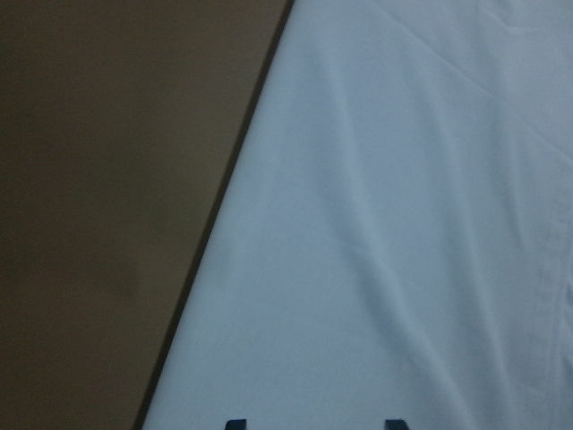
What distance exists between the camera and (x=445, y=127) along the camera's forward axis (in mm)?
345

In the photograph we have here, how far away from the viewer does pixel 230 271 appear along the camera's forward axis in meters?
0.263

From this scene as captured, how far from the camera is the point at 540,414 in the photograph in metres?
0.377

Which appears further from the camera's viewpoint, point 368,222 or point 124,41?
point 368,222

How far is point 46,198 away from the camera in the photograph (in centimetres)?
21.9

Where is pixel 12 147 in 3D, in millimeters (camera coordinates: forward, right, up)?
(213, -141, 36)

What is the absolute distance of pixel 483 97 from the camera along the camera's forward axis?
36.6cm

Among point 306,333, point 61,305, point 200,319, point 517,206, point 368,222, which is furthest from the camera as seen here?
point 517,206

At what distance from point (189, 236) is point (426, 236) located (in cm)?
18.9

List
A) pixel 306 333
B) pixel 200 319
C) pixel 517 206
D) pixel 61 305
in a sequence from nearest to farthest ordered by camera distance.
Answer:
pixel 61 305
pixel 200 319
pixel 306 333
pixel 517 206

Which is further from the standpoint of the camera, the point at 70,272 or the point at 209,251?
the point at 209,251

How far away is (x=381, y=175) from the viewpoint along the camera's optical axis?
317 millimetres

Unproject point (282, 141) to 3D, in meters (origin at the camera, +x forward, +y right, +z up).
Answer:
(0.277, -0.003, 0.051)

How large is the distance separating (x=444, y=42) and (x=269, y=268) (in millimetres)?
243

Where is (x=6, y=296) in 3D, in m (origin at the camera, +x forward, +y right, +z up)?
(0.211, -0.142, -0.040)

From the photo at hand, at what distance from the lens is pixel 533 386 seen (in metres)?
0.375

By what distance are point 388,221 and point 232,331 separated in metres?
0.142

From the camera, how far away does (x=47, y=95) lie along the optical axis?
0.221 meters

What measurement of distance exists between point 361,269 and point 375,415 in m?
0.107

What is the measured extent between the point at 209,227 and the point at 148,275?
0.045 m

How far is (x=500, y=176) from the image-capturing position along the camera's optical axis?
370mm

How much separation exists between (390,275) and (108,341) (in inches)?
7.76

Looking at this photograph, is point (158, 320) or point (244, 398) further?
point (244, 398)
